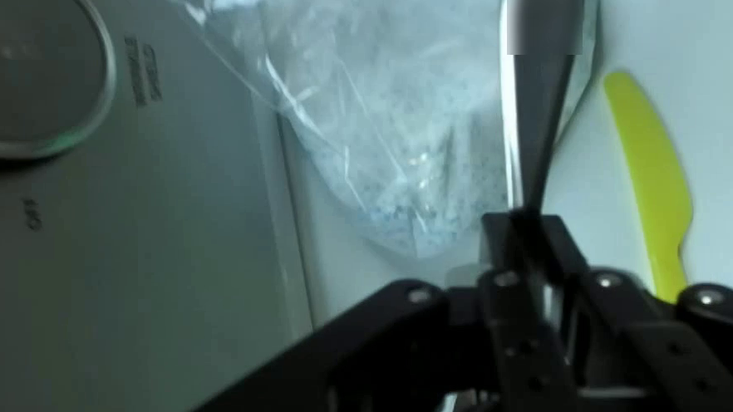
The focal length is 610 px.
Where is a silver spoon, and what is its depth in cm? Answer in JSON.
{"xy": [543, 87], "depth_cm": 17.0}
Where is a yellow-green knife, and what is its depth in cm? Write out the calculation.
Location: (653, 169)
Edges: (632, 189), (685, 176)
Size in the image = √((685 - 632)² + (189 - 176)²) = 55 px
True size ≈ 2.3 cm
Distance from the camera = focal length · true size / size in the image = 610 · 2.3 / 55 = 25.5 cm
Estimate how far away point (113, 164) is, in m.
0.22
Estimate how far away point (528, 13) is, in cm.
16.8
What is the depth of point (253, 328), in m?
0.27
